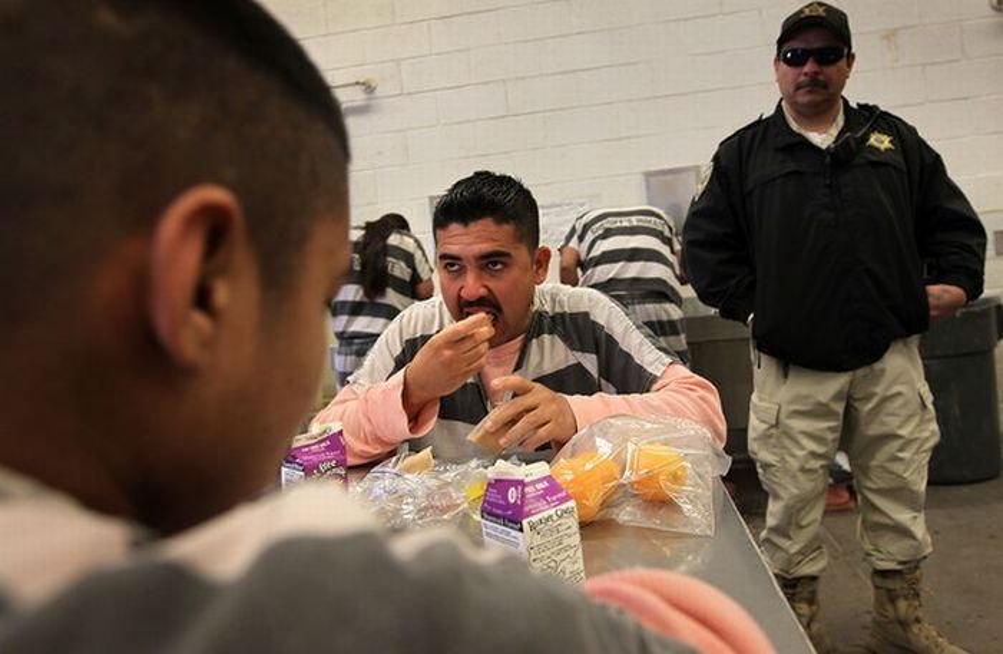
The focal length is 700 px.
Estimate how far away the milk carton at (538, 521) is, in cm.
74.8
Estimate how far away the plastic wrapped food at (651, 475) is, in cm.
91.9
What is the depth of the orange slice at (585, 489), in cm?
90.5
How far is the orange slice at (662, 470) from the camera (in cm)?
92.0
